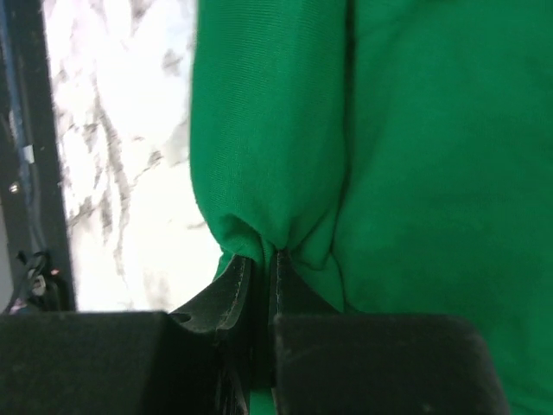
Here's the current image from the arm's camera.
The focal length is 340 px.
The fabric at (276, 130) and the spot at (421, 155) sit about 2.3 inches from each other.
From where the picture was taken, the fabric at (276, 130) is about 4.6 inches away.
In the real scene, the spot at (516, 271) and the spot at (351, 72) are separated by 3.9 inches, point to point.
